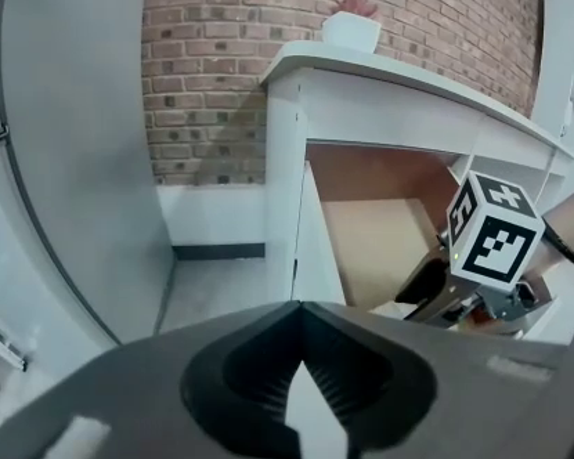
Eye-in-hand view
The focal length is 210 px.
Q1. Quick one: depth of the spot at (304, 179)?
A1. 25.8 cm

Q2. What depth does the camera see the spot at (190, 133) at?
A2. 66.3 cm

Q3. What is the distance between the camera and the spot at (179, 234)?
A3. 88.3 cm

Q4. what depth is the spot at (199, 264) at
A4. 92.9 cm

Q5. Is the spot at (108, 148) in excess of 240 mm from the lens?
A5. yes

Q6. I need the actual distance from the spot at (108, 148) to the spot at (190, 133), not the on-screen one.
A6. 32.8 cm

